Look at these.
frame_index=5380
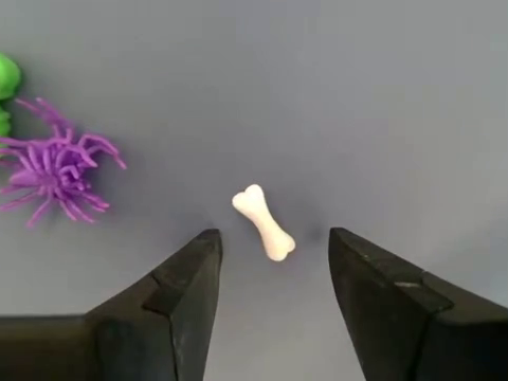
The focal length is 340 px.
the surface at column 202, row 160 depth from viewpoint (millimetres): 99
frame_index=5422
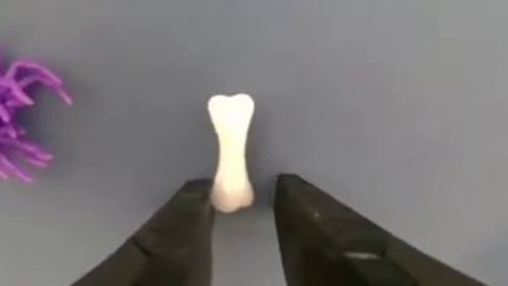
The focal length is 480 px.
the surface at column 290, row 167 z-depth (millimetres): 106
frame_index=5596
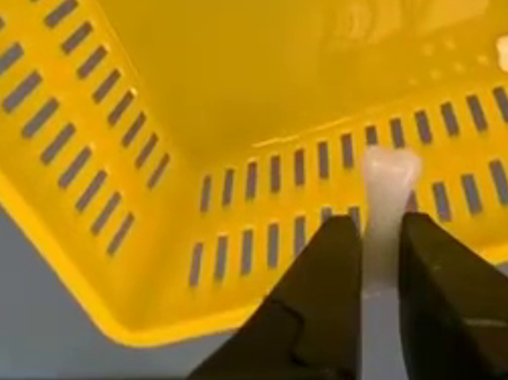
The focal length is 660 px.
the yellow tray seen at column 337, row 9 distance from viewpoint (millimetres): 162
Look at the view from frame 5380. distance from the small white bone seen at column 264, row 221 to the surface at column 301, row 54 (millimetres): 49
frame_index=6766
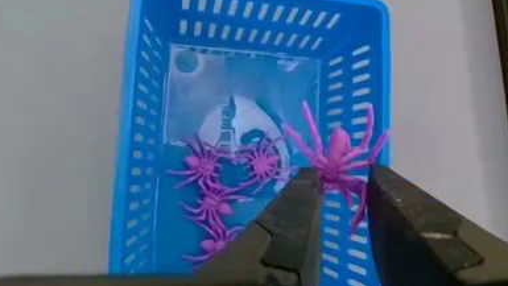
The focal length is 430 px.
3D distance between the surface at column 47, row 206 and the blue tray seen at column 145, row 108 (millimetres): 71
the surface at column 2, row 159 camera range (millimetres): 213
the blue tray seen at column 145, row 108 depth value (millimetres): 190
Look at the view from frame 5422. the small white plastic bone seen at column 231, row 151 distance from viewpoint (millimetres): 101
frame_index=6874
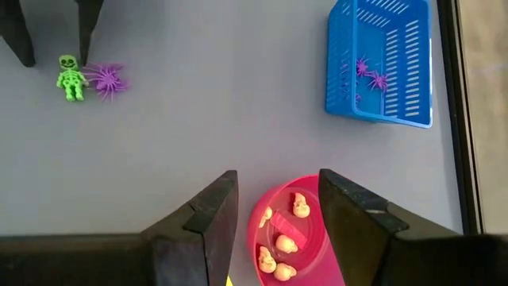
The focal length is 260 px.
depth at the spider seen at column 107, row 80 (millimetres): 211
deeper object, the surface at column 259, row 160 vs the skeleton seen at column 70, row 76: surface at column 259, row 160
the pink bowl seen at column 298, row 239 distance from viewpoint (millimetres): 265
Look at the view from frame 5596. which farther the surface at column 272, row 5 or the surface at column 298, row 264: surface at column 272, row 5
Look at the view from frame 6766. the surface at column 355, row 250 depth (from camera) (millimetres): 201
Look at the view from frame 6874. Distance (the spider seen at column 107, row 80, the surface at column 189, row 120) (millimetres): 74
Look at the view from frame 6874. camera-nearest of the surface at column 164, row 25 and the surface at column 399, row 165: surface at column 164, row 25
